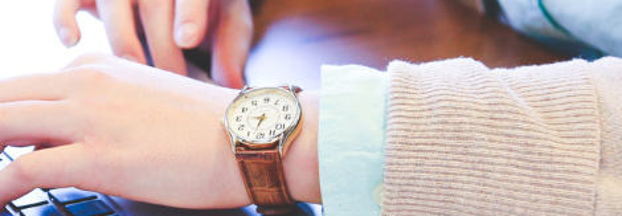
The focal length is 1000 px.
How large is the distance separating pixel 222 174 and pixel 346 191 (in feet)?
0.22

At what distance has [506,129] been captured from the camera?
540 mm

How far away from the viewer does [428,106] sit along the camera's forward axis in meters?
0.54

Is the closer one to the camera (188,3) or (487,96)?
(487,96)

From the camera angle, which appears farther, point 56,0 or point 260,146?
point 56,0

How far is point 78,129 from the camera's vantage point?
560mm

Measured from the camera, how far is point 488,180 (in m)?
0.53

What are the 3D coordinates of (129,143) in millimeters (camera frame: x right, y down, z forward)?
(-102, 20, 554)

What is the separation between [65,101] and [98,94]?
20 mm

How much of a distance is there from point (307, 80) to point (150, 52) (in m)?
0.13

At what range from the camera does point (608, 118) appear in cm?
55

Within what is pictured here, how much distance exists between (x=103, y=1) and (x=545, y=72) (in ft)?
1.18

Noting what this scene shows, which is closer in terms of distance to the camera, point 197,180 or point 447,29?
point 197,180

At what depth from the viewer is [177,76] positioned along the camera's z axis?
61 centimetres

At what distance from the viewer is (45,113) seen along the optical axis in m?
0.56

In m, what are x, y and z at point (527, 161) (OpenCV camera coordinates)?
(0.11, 0.03, 0.53)

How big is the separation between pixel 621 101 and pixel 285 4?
439 mm

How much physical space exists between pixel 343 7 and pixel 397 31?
7 centimetres

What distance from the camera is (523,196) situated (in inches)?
20.8

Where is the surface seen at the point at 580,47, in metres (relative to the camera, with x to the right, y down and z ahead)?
(0.23, -0.05, 0.90)

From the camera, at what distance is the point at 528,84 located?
0.57 meters
